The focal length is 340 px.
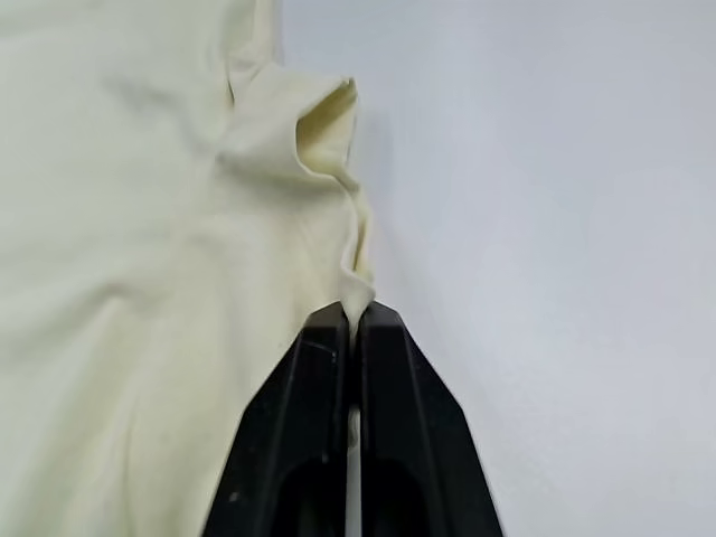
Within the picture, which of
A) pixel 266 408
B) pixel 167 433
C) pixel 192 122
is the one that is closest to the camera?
pixel 266 408

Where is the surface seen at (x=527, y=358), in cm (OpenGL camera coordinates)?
(5.5, -2.3, -11.0)

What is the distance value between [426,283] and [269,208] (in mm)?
63

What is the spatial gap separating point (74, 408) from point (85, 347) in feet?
0.065

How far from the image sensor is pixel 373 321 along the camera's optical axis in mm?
76

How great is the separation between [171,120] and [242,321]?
0.111 m

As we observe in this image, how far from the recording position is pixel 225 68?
0.171 metres

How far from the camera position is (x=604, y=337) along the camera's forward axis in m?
0.111

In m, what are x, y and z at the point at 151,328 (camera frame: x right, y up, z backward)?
(-0.071, -0.014, -0.117)

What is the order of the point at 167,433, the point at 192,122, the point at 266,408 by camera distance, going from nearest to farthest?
1. the point at 266,408
2. the point at 167,433
3. the point at 192,122

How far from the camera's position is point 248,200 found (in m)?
0.125

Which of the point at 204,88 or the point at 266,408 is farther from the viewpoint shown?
the point at 204,88

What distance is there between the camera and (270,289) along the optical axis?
10.9cm

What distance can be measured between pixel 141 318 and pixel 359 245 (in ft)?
0.262

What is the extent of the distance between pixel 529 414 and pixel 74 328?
154 mm

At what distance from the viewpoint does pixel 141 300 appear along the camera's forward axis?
12.0cm

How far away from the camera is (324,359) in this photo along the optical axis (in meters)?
0.067

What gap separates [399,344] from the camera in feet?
0.230

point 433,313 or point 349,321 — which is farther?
point 433,313

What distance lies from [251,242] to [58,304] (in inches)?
2.86

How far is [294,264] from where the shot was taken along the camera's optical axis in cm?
11.2

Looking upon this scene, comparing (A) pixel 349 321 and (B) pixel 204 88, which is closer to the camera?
(A) pixel 349 321

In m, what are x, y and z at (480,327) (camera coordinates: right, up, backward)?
(0.042, -0.014, -0.115)
